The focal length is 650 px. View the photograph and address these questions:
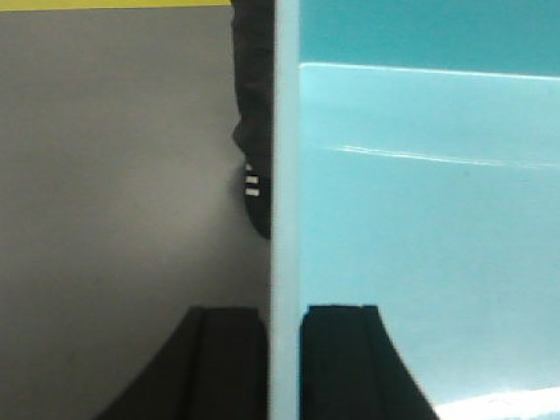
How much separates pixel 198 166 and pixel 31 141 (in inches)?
14.79

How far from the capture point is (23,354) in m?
1.183

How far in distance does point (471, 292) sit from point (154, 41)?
157.6 cm

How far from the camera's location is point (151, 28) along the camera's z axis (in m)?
1.714

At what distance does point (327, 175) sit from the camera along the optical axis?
255 mm

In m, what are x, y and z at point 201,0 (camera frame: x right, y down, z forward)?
(-0.221, -0.588, 1.796)

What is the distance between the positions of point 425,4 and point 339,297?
12.1 centimetres

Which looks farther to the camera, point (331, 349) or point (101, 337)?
point (101, 337)

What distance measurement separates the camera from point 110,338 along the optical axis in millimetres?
1219

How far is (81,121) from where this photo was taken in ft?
4.930

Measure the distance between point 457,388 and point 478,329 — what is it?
0.84 inches

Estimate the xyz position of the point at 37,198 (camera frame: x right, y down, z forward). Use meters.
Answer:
(-0.506, -0.025, 1.369)

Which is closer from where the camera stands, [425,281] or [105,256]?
[425,281]

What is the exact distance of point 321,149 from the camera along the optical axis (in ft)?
0.836

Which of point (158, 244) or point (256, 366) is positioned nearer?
point (256, 366)

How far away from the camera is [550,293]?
22.8cm

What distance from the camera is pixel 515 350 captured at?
23.2 cm
